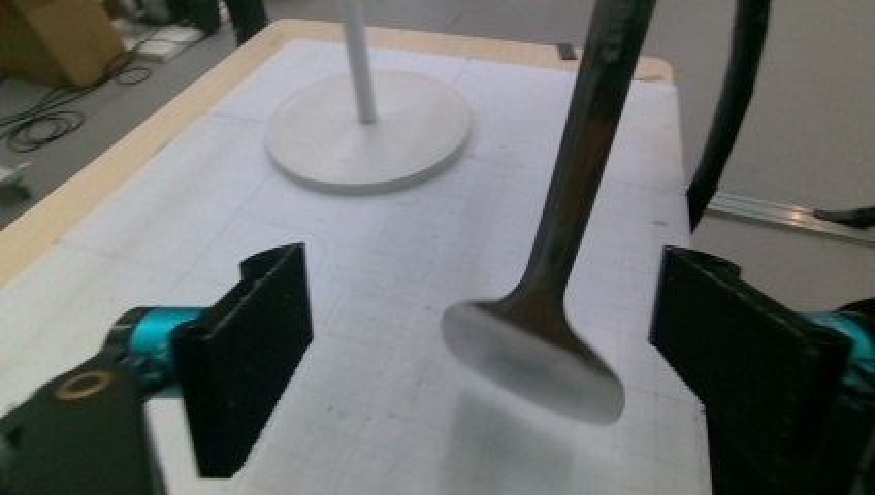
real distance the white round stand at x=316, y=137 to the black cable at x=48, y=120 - 186 centimetres
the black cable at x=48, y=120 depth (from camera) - 167 centimetres
